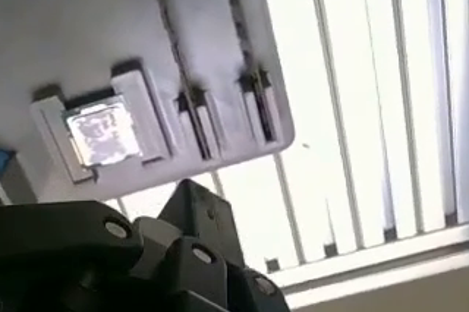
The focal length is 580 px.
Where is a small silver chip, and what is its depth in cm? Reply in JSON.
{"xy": [101, 126], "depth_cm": 32.0}
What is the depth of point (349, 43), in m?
0.318
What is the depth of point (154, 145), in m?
0.331
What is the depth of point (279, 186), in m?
0.363
